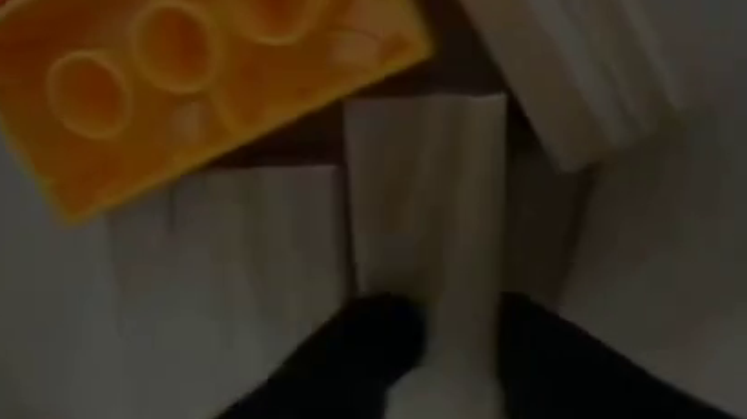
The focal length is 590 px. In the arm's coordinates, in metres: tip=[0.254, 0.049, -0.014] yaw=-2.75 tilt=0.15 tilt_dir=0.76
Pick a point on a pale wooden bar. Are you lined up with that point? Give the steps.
Pale wooden bar: at (429, 230)
Spot straight below the gripper: (444, 314)
Gap right in the picture ≈ -0.003 m
Gap up in the picture ≈ 0.020 m
Picture right, in the arm's axes = (cos(yaw), sin(yaw)) = (cos(-2.75), sin(-2.75)) = (-0.924, -0.382)
Picture up, in the arm's axes = (-sin(yaw), cos(yaw)) = (0.382, -0.924)
Move = gap right × picture right + gap up × picture up = -0.003 × (-0.924, -0.382) + 0.020 × (0.382, -0.924) = (0.010, -0.017) m
New position = tip + move = (0.254, 0.049) + (0.010, -0.017) = (0.264, 0.032) m
Distance to move = √(0.010² + (-0.017)²) = 0.01972 m
Lined up (within 0.02 m)? 0.01972 < 0.02, so yes
